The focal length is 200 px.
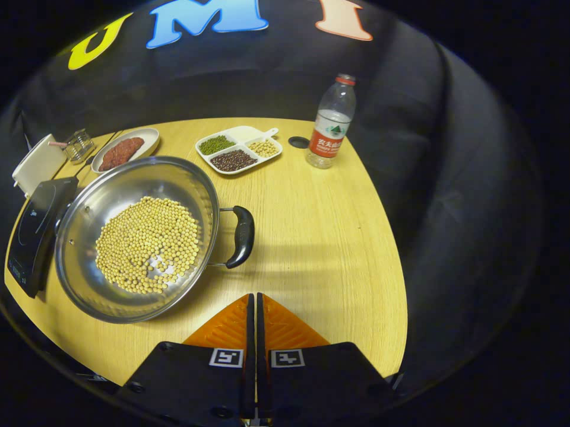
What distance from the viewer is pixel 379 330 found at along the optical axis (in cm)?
18.7

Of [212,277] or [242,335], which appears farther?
[212,277]

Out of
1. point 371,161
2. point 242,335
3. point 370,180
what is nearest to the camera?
point 242,335

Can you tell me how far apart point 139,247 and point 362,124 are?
699mm

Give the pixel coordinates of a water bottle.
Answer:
[330,122]

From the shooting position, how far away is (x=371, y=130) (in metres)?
0.54

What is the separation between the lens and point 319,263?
0.24m

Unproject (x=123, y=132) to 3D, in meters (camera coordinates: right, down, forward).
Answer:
(-0.559, -0.343, 0.436)

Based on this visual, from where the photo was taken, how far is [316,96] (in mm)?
469

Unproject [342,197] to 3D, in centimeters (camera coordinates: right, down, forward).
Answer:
(10.2, -3.2, 32.8)

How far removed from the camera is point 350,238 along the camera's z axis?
27.5 cm

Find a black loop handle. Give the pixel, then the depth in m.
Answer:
(240,236), 0.184 m

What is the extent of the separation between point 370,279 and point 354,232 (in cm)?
8.5

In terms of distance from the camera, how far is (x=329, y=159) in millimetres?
359

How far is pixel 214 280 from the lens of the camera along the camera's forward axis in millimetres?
212

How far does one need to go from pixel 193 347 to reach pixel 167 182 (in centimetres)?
28.3

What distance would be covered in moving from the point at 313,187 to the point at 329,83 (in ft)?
1.31

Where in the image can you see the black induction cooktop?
(35, 228)

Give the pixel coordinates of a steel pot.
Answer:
[136, 238]

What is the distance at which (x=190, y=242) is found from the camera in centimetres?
23.8

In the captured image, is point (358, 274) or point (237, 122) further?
point (237, 122)
